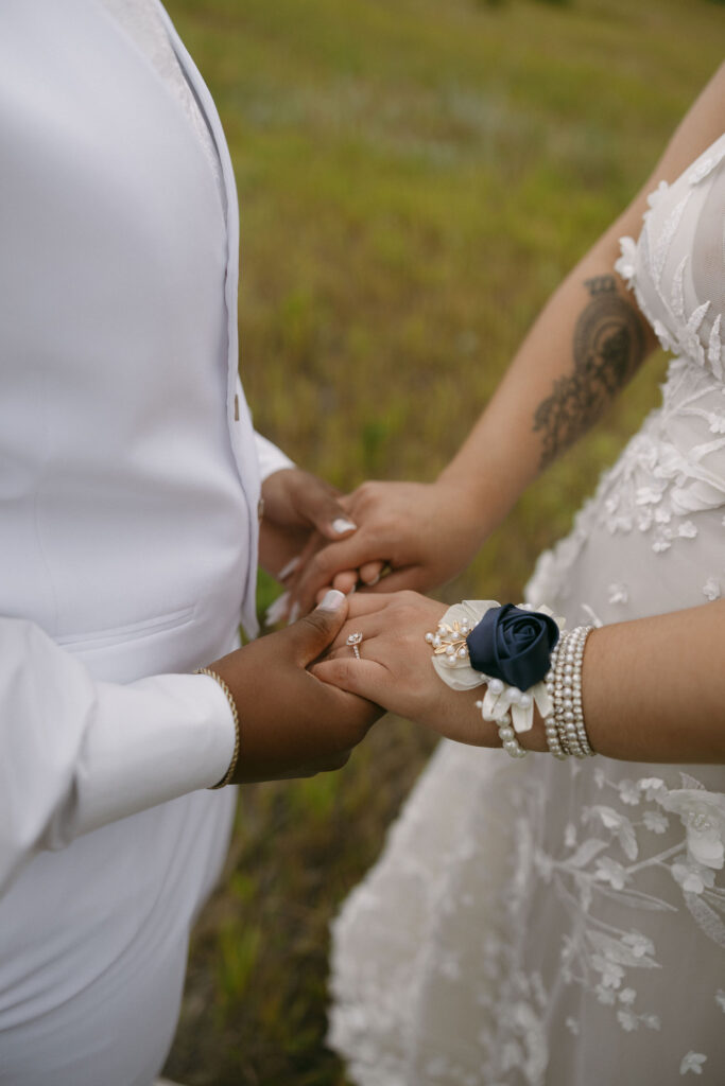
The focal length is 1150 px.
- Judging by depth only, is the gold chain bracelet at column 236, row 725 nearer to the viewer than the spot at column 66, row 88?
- No.
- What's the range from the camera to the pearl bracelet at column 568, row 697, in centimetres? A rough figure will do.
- About 58 centimetres.
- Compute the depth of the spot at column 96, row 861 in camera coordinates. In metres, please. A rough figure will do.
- About 0.59 metres.
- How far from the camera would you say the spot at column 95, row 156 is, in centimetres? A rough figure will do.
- About 49 centimetres.
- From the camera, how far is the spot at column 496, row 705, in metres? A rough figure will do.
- About 0.59 metres.
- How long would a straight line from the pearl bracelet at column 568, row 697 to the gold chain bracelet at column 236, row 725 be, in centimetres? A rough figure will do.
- About 17 centimetres.
